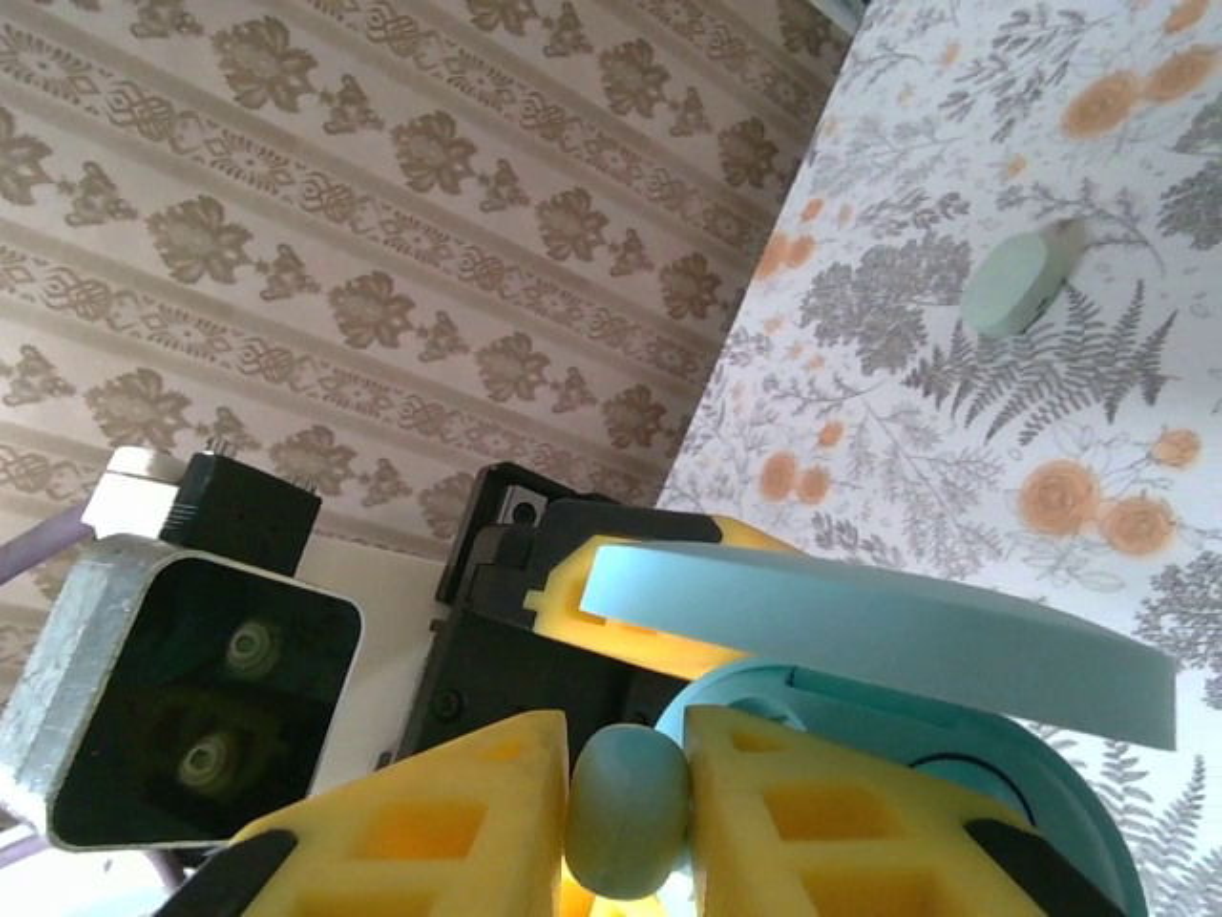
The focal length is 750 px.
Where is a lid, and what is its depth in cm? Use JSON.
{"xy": [961, 644], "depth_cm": 5.7}
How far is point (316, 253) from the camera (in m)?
0.606
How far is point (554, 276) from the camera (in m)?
0.691
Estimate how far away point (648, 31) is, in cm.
66.6
